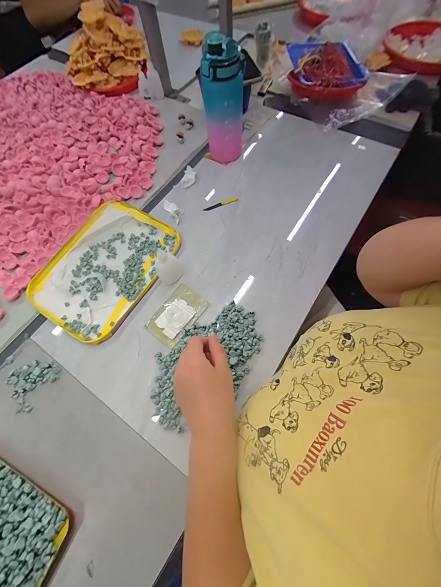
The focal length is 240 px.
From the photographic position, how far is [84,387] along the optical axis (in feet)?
1.32

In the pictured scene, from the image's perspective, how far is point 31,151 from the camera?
629mm

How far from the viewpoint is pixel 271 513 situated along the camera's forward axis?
202 mm

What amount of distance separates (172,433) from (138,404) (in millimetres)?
70

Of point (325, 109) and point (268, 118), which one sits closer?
point (325, 109)

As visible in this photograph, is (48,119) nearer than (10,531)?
No

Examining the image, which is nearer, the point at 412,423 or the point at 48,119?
the point at 412,423

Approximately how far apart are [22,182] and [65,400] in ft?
1.72

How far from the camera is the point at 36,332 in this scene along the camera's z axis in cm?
44.5

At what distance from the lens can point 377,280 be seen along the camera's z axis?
30.9 cm

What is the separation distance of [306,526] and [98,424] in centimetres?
32.9

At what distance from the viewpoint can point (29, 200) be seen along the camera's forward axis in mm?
555

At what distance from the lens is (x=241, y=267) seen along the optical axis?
0.47 m

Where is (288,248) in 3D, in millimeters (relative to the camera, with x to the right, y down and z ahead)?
(138, -92, 489)

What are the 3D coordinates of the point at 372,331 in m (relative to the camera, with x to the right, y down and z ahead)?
(0.164, 0.041, 0.260)

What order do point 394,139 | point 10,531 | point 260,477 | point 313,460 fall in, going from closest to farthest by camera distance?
point 313,460 → point 260,477 → point 10,531 → point 394,139

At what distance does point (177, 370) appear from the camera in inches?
11.43

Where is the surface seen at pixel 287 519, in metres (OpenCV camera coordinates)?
(0.052, 0.176, 0.187)

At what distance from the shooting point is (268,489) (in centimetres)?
21.1

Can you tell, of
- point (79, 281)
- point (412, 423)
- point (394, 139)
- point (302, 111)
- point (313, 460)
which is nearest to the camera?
point (412, 423)

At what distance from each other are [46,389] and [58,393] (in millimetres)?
22

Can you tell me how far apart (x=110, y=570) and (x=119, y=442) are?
0.459 feet

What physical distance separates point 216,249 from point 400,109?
0.62 m
